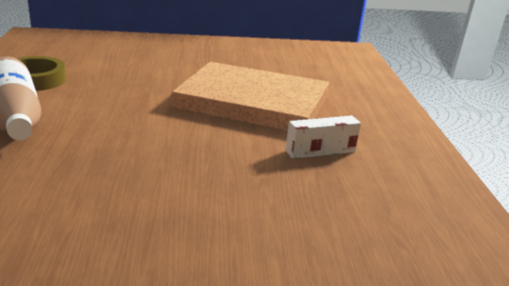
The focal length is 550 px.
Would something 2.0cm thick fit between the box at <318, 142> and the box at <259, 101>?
yes

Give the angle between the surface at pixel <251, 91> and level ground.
about 0 degrees

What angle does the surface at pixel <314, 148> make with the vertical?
about 0 degrees

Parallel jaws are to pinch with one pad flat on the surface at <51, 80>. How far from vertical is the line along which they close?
about 90 degrees

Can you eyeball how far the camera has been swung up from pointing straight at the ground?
about 63 degrees

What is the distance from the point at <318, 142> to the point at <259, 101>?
about 13.6cm

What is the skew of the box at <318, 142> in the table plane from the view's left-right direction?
about 20 degrees

